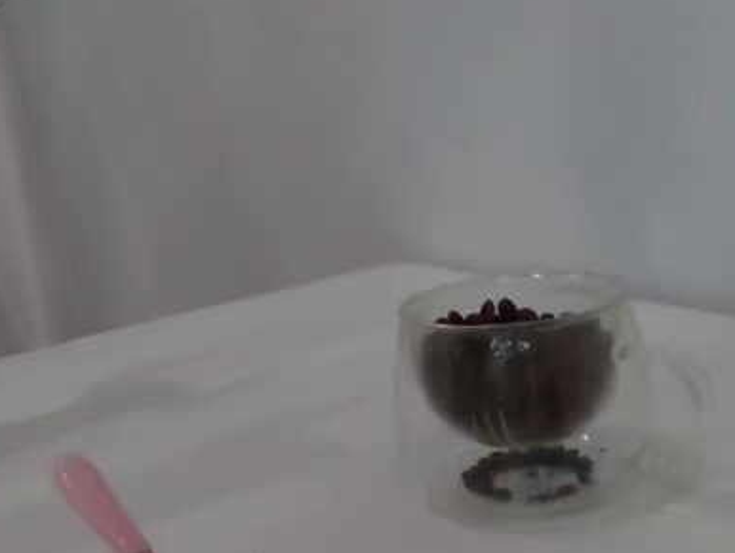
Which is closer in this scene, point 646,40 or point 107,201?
point 646,40

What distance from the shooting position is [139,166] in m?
1.190

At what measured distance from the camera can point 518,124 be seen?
2.571 feet

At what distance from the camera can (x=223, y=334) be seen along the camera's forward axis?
0.782 m

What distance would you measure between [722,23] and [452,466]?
30.8cm

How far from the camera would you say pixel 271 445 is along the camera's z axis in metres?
0.567

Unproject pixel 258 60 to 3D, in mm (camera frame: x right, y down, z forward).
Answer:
(-94, -186, 997)

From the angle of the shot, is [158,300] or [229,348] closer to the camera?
[229,348]

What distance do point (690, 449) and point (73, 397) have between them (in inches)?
14.53

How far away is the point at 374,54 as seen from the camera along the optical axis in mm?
881

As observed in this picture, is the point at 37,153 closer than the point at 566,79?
No

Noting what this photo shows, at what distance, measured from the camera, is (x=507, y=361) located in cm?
45.8

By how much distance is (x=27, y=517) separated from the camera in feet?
1.722

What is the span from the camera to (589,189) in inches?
29.51

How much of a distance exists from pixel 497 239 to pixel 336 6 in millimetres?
230

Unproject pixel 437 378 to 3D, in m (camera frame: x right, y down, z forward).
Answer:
(0.029, 0.042, 0.476)

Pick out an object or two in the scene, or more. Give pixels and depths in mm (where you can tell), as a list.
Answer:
- pale curtain [585, 29]: 717 mm
- spoon [109, 519]: 504 mm
- glass [520, 391]

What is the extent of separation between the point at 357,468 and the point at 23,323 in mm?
933
